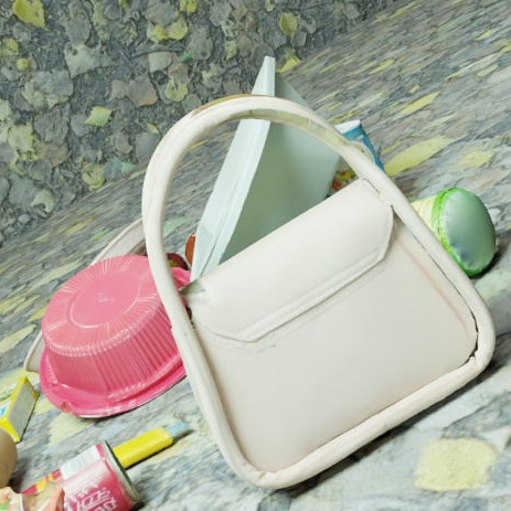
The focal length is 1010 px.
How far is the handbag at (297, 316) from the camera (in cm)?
64.5
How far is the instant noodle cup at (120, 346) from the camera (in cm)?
100.5
